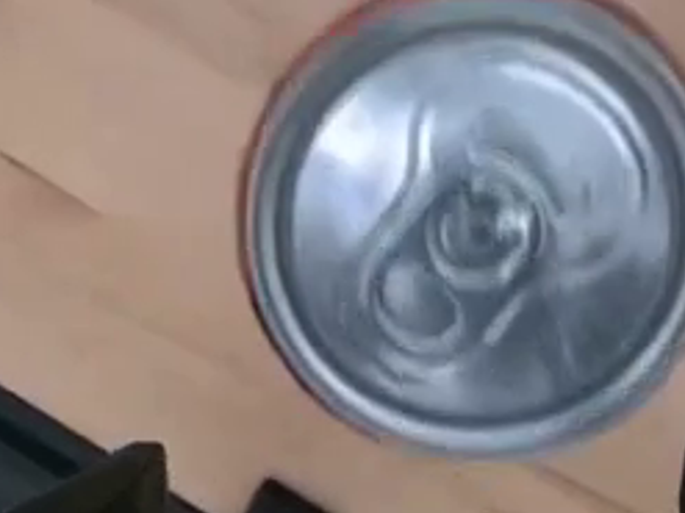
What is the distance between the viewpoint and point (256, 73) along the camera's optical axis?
227mm

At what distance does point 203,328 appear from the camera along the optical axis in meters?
0.24

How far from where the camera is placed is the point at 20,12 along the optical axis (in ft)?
0.77

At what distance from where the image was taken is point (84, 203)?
238mm

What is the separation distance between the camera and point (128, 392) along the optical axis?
9.53 inches

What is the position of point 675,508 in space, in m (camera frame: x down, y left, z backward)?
(0.065, -0.085, -0.225)

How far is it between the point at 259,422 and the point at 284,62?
0.09 meters

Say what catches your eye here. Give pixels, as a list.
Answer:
- red can (483, 223)

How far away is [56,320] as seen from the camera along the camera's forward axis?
243mm

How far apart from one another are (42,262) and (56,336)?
0.02 m

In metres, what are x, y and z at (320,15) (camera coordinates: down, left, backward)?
(-0.058, 0.005, -0.224)

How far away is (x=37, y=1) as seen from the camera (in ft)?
0.76

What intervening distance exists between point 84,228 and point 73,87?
3.6cm

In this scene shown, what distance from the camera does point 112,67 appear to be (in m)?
0.23

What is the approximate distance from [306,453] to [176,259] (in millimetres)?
62
